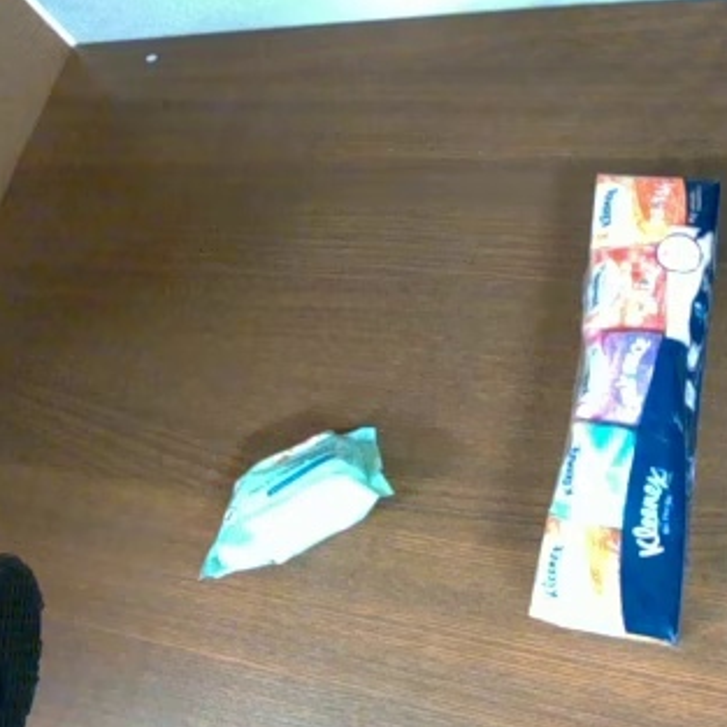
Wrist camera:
distance from camera to the teal wipes packet = 45 cm
the long Kleenex tissue pack measured length = 26 cm
width of the long Kleenex tissue pack in scene = 7 cm
the teal wipes packet grip opening = 6 cm
longest extent of the teal wipes packet = 11 cm
the long Kleenex tissue pack range from camera = 38 cm
